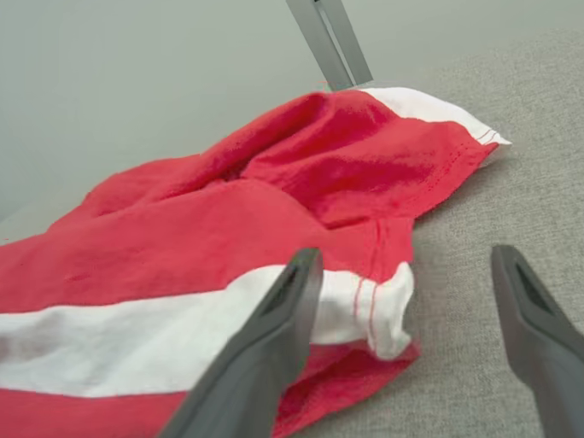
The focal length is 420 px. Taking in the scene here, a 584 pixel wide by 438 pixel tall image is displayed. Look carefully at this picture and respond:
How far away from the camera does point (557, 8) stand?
54.6 centimetres

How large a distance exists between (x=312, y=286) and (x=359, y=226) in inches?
3.36

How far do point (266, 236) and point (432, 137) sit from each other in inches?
3.74

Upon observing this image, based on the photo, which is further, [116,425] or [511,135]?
[511,135]

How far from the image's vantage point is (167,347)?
6.84 inches

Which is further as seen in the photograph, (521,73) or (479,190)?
(521,73)

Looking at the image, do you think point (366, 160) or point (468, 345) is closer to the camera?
point (468, 345)

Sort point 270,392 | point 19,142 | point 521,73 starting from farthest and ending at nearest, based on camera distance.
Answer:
point 19,142 → point 521,73 → point 270,392

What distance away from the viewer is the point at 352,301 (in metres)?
0.139

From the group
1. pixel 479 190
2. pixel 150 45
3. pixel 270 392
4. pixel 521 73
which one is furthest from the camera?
pixel 150 45

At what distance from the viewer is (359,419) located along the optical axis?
0.152 m

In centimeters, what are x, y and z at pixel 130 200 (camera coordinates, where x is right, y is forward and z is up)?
(-8.1, 23.9, 0.9)

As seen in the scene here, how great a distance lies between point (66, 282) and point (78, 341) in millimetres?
27

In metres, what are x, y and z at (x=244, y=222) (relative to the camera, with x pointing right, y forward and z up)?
(-0.018, 0.182, -0.002)

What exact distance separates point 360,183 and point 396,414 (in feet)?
0.363

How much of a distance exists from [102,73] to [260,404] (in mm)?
881

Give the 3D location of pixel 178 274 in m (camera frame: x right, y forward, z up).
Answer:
(-0.044, 0.185, -0.023)

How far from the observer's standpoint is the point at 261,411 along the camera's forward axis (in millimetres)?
75

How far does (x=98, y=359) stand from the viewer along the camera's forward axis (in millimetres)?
188

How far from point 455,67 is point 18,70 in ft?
2.793

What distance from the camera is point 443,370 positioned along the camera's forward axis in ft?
0.477

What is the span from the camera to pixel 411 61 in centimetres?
66.2

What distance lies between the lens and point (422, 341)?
0.518 ft
